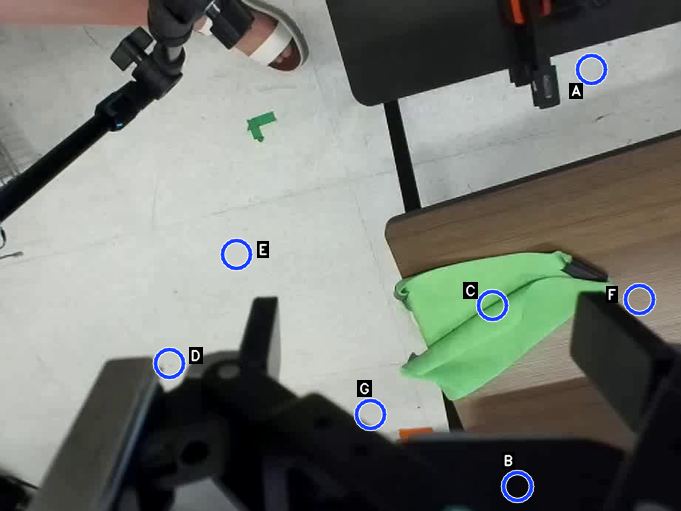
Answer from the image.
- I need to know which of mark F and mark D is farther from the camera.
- mark D
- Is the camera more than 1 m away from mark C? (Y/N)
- N
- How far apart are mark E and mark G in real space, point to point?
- 0.81 m
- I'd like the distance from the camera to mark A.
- 1.31 m
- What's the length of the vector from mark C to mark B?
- 0.63 m
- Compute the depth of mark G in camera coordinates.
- 2.05 m
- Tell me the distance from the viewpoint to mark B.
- 0.08 m
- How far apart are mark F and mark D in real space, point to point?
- 1.76 m
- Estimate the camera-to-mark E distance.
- 1.74 m
